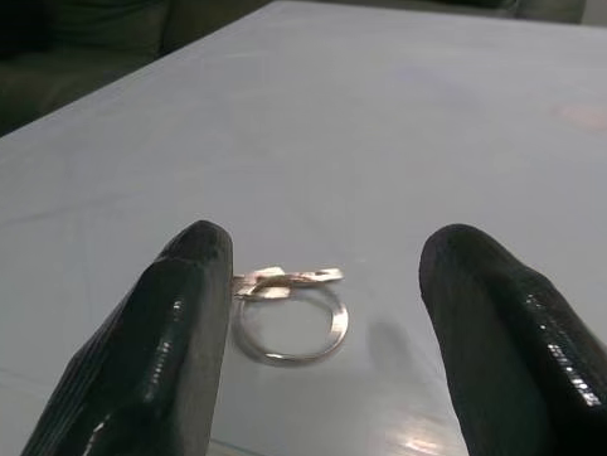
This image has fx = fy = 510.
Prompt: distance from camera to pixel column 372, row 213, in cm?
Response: 26.5

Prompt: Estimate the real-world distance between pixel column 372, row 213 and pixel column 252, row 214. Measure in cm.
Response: 6.2

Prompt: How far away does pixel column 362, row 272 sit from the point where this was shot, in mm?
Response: 221

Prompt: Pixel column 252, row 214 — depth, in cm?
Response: 25.6

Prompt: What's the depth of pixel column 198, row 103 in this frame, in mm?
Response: 386

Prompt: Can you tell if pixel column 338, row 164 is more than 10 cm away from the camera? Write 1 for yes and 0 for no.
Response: 1

